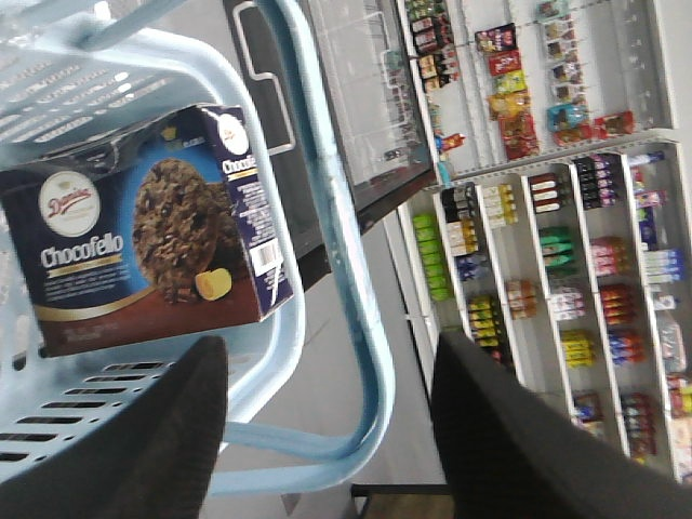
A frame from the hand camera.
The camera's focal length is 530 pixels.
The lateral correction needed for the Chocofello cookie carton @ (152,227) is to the left.
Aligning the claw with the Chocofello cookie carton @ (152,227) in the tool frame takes 0.101 meters left and 0.037 meters down.
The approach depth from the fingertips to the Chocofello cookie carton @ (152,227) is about 0.189 meters.
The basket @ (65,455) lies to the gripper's left.
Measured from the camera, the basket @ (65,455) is 0.071 meters away.
